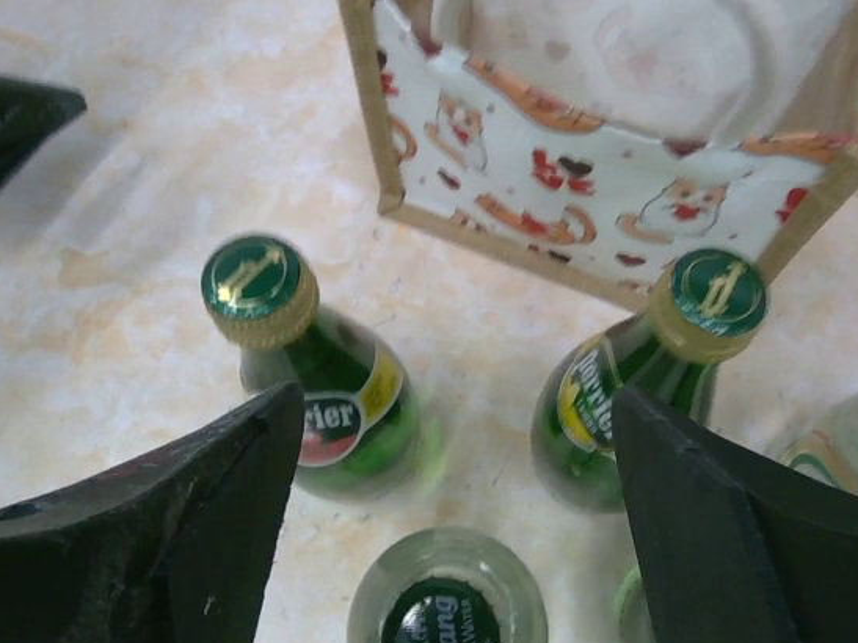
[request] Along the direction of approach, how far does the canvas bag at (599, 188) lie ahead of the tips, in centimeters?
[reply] 13.5 centimeters.
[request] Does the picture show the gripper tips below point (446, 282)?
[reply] Yes.
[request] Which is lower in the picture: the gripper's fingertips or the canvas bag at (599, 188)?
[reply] The gripper's fingertips.
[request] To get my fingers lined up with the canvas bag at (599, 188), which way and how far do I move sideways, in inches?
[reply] 2.3 inches to the right.
